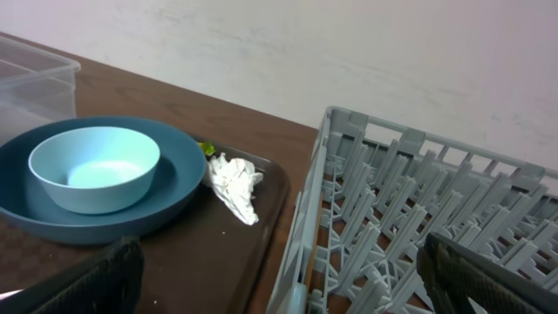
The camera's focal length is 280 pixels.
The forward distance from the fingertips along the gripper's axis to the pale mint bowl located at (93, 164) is 23 centimetres.
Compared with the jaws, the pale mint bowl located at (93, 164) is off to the left.
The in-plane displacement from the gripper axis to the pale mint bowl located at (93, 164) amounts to 22 centimetres to the left and 8 centimetres down.
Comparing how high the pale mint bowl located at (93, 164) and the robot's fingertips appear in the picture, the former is higher.
